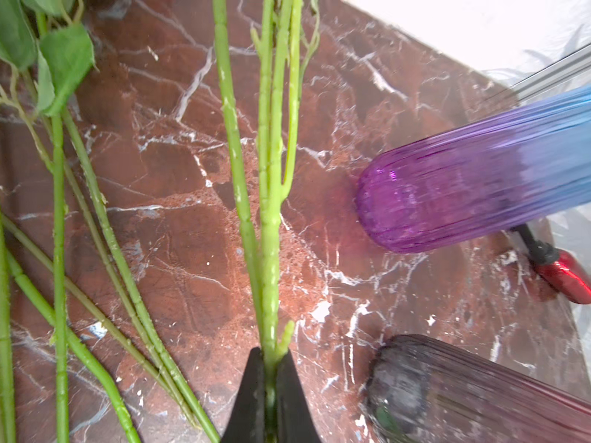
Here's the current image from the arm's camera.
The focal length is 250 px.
the spot at (440, 81) depth = 17in
distance from the spot at (232, 342) to the spot at (499, 352) = 15in
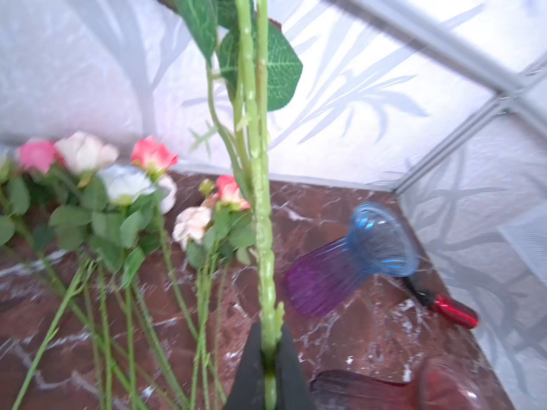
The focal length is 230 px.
the spot at (126, 179) depth = 13in
distance from the spot at (411, 119) to the spot at (126, 179) = 26in
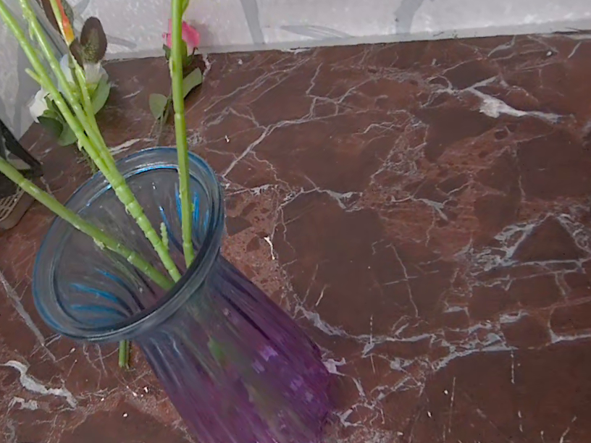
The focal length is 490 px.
the spot at (572, 69) depth = 20in
distance from the spot at (242, 169) to the spot at (511, 316) = 11in
